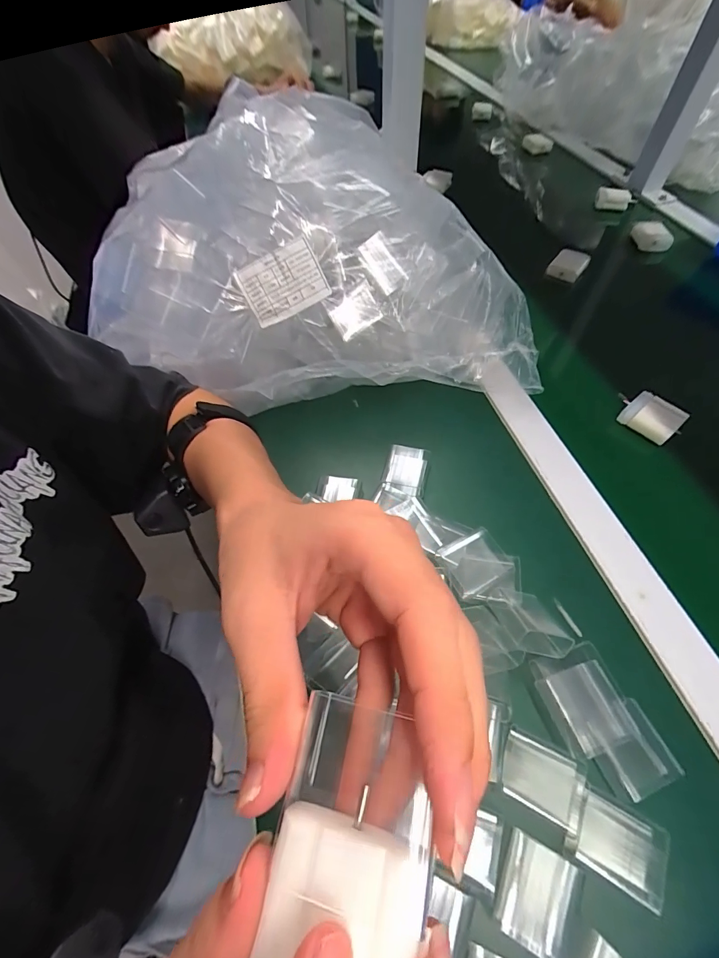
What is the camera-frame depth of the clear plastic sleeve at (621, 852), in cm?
22.0
